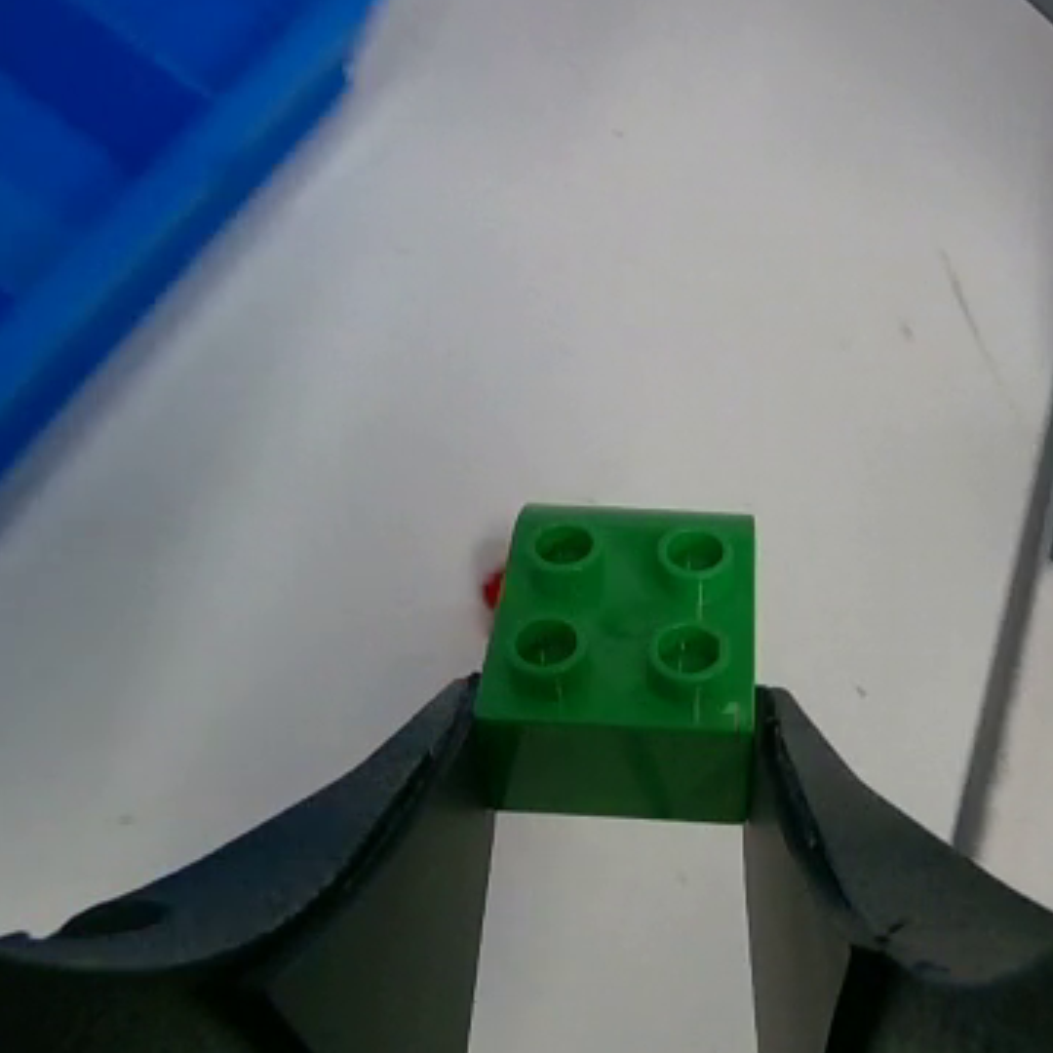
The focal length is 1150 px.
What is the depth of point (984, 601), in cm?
50.6
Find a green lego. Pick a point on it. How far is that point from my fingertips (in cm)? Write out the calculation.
Where the fingertips would meet: pixel (620, 705), depth ≈ 14.9 cm
Green lego: pixel (615, 700), depth ≈ 12.9 cm
Forward = object depth - fingertip depth = 12.9 - 14.9 = -2.0 cm
Right of the fingertips ≈ 0.0 cm
Down from the fingertips ≈ -0.3 cm
Straight-line distance = √(forward² + right² + down²) = √((-2.0)² + 0.0² + (-0.3)²) = 2.0 cm
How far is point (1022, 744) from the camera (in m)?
0.489
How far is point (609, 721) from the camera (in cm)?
12.7
